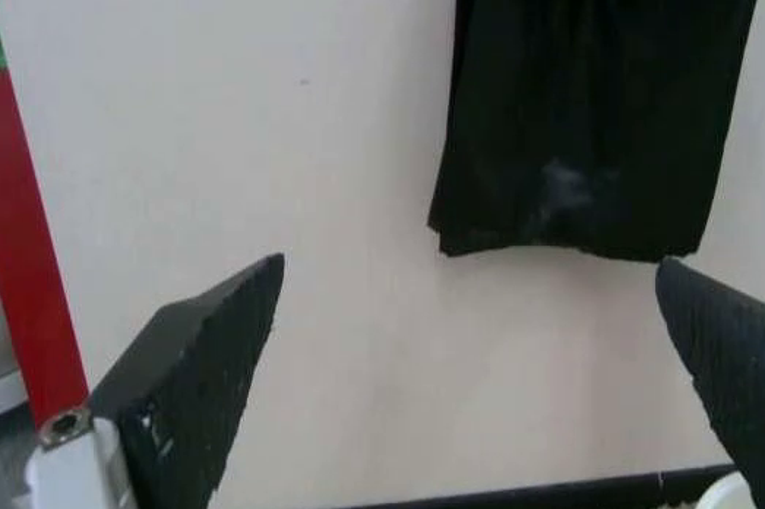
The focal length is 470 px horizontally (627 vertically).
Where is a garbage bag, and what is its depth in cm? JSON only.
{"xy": [600, 35], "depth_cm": 46.1}
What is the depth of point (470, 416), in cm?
65.0
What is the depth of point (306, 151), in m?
0.508
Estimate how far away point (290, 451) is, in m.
0.625
